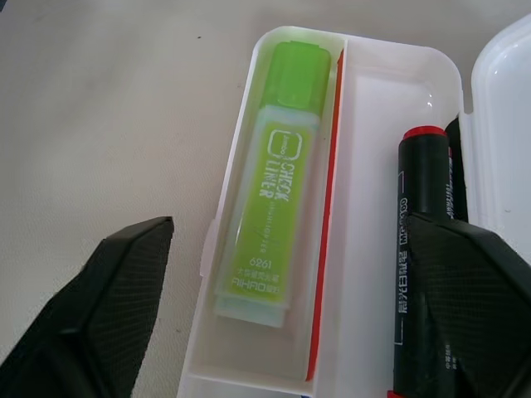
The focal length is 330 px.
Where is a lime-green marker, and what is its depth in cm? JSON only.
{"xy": [253, 283], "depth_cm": 11.3}
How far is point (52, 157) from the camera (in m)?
0.138
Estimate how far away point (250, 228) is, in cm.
11.9
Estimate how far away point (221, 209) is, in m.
0.126
